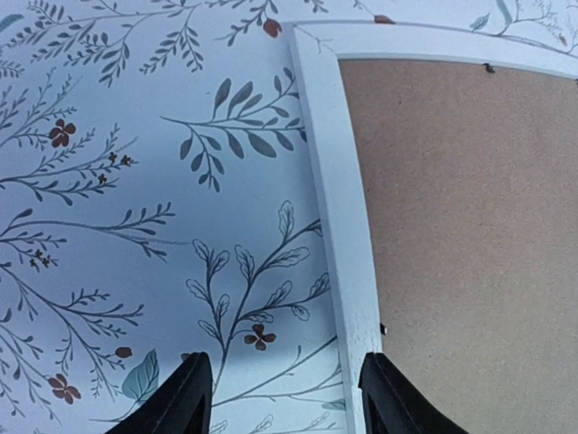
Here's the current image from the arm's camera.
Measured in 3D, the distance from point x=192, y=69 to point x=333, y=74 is 6.1cm.
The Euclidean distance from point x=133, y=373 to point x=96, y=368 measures 2.0cm.
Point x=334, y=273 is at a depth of 12.3cm.
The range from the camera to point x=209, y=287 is 11.9cm.
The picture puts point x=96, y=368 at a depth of 11.3cm.
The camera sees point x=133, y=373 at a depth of 11.5cm.
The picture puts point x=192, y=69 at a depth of 11.8cm.
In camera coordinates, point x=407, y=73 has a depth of 12.9cm.
